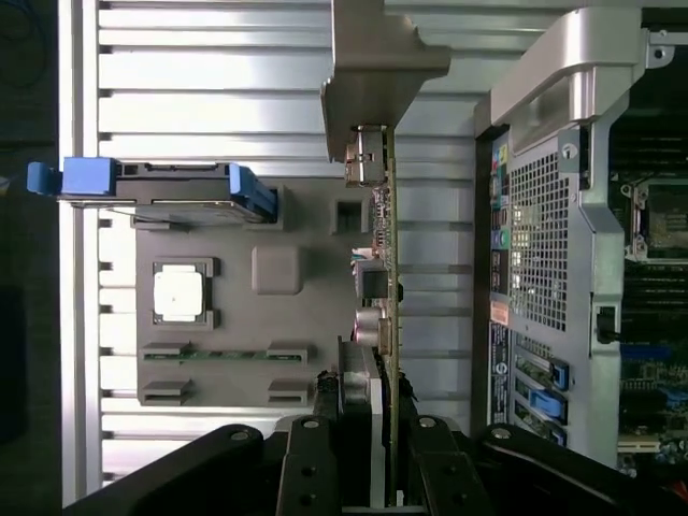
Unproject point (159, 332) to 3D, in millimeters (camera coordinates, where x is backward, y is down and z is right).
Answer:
(-384, 64, -167)

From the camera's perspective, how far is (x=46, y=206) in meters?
1.40

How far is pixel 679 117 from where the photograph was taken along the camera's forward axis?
1.200 ft

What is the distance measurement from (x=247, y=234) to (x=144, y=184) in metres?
0.15

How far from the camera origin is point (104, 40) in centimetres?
39.0

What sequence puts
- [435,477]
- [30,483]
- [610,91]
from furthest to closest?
[30,483]
[610,91]
[435,477]

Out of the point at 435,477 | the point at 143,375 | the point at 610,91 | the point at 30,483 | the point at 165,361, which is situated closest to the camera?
the point at 435,477

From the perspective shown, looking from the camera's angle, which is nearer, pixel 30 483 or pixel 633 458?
pixel 633 458

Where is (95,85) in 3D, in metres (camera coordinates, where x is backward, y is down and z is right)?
(-0.389, -0.165, -0.230)

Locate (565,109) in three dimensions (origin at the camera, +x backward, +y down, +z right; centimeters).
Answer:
(-24.4, -9.0, 13.0)

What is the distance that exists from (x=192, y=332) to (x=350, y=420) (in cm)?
30.8

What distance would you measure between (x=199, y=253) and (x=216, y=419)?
157 mm

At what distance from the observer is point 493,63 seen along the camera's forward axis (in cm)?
38.7

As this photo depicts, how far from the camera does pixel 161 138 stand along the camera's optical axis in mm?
392

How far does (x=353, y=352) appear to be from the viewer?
0.453 feet

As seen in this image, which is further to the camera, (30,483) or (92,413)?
(30,483)

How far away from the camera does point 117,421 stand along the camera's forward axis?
397 mm

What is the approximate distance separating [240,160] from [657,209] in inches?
14.81

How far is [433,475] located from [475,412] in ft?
1.09

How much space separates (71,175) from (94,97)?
20.8 centimetres

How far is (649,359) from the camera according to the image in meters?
0.38

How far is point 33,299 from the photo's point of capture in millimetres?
1404
